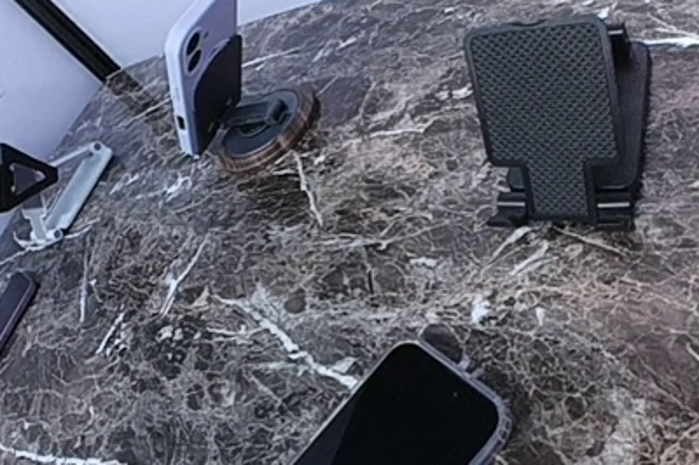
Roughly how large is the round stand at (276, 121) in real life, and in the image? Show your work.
Real size: about 9.0 cm
Edges: (218, 151), (317, 101)
Size in pixels = sqrt((317 - 218)^2 + (151 - 101)^2) = 111 px
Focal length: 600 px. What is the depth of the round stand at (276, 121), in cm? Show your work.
Depth = focal length * real size / size in pixels = 600 * 9.0 / 111 = 48.6 cm
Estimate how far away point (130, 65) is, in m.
0.867
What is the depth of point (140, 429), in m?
0.369
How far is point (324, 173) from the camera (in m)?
0.398
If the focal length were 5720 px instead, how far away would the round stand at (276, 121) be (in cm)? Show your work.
Depth = focal length * real size / size in pixels = 5720 * 9.0 / 111 = 463.8 cm
